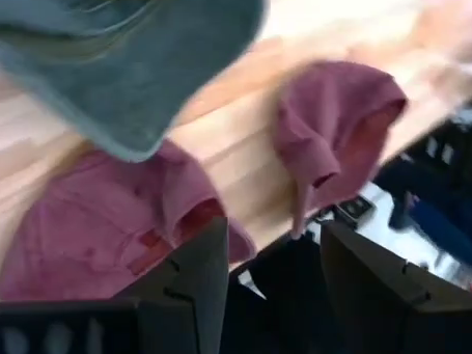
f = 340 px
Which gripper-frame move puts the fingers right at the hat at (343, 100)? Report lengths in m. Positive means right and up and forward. 0.092, 0.007, 0.274
